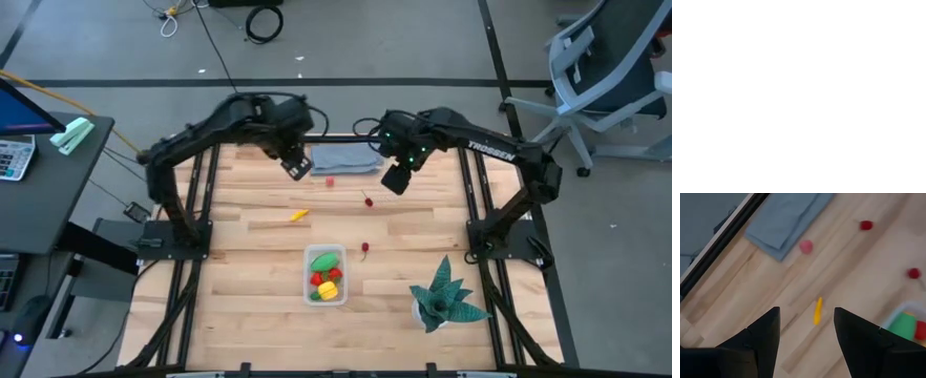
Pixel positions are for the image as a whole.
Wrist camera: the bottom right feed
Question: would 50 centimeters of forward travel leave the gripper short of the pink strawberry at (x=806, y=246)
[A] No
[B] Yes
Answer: A

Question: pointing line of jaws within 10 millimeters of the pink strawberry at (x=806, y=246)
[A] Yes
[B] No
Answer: B

